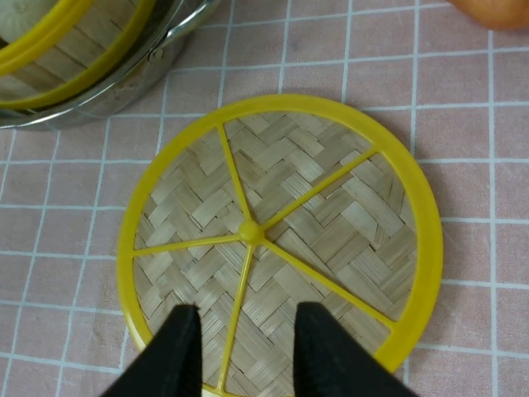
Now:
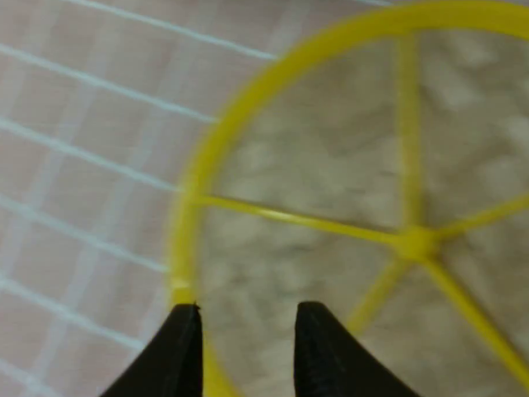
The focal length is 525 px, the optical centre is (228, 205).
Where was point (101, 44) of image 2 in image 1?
[50, 183]
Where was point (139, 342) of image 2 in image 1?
[116, 365]
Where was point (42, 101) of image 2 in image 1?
[18, 230]
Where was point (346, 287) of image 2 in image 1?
[226, 275]
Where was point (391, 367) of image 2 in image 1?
[264, 313]
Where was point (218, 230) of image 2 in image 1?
[146, 269]
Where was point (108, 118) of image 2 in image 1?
[64, 227]
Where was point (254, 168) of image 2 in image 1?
[158, 224]
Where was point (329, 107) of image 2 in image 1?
[192, 176]
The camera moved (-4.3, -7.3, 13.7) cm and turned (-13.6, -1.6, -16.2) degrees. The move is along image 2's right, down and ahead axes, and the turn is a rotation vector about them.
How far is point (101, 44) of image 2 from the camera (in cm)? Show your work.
Match in image 1: (50, 183)
Lens distortion: small
With the camera's turn undone = (50, 183) rotated by (13.6, 1.6, 16.2) degrees = (89, 7)
Shift in y = 7 - 44 = -37 px
Pixels from centre = 7 - 205 = -198 px
Depth = (focal length * move down - pixels from centre * move ahead) / shift = (525 * (-7.3) - (-198) * 13.7) / (-37) = (-3832.5 - (-2712.6)) / (-37) = -1119.9 / (-37) = 30.3 cm
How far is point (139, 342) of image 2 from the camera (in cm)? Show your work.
Match in image 1: (116, 365)
Lens distortion: small
With the camera's turn undone = (116, 365) rotated by (13.6, 1.6, 16.2) degrees = (113, 203)
Shift in y = 203 - 342 = -139 px
Pixels from centre = 203 - 205 = -2 px
Depth = (focal length * move down - pixels from centre * move ahead) / shift = (525 * (-7.3) - (-2) * 13.7) / (-139) = (-3832.5 - (-27.4)) / (-139) = -3805.1 / (-139) = 27.4 cm
